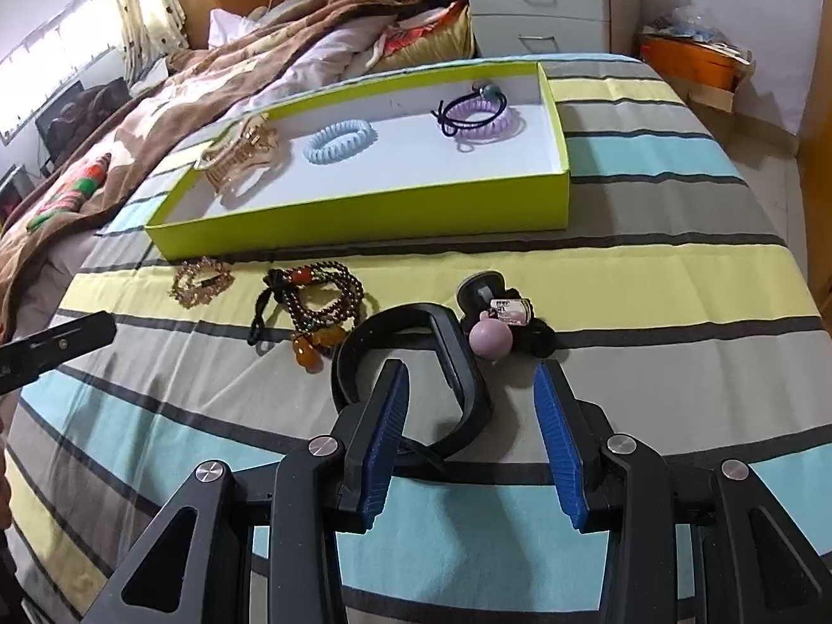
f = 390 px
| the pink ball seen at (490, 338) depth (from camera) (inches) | 5.2 |
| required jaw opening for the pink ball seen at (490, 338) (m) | 0.015 |
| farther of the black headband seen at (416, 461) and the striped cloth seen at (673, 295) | striped cloth |
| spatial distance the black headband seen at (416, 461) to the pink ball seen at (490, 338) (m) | 0.049 |
